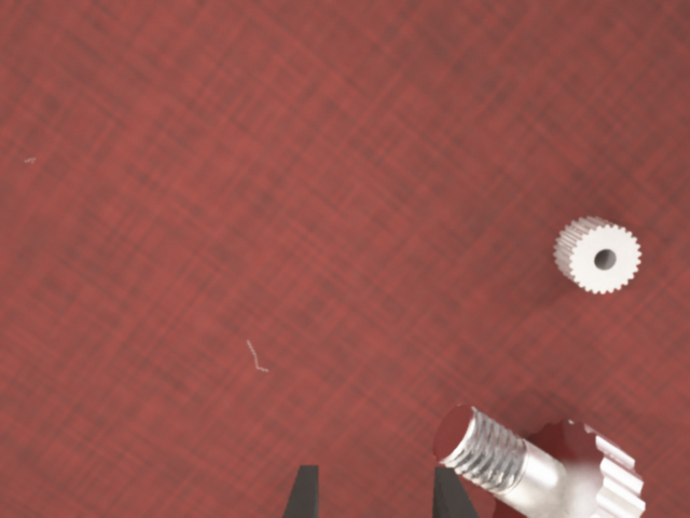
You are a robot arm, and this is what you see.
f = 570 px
In terms of distance to the camera, which is greater: pixel (211,373) or pixel (482,27)?
pixel (211,373)

how far the bolt at (535,476) from pixel (482,27)
13.1 cm

So how far away from us is the bolt at (535,476) in this picture?
16.8 cm

Compute the depth of the gear at (607,262) in camera coordinates.
17.4 cm

From where this photo was taken, how far away is pixel (315,159)?
17.5 cm

How far back is pixel (386,420) relative to pixel (51,105), as seen by the camera?
2.8 cm

How much distance separates the camera from pixel (109,311)?
18.7 cm

